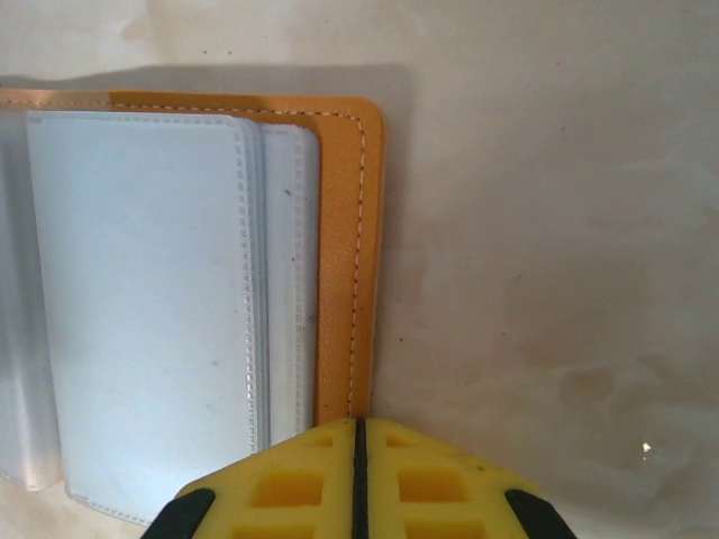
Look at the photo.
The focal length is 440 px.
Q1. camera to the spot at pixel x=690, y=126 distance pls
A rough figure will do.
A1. 3 in

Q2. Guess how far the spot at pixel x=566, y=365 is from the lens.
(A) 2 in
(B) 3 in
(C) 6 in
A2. B

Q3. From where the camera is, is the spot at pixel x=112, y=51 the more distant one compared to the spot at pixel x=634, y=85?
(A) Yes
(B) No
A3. A

